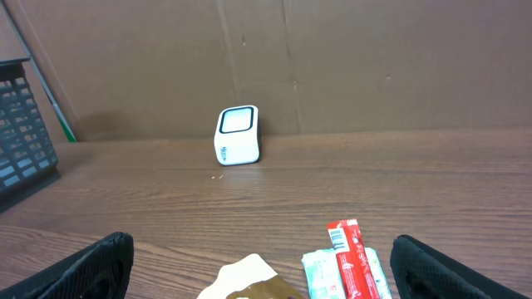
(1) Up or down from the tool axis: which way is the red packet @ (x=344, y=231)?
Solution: It's down in the gripper's frame.
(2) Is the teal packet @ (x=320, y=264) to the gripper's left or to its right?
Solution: Hmm, right.
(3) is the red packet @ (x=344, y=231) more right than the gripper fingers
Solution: yes
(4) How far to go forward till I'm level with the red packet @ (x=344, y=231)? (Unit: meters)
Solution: 0.150 m ahead.
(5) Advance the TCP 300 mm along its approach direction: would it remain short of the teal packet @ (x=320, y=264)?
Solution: no
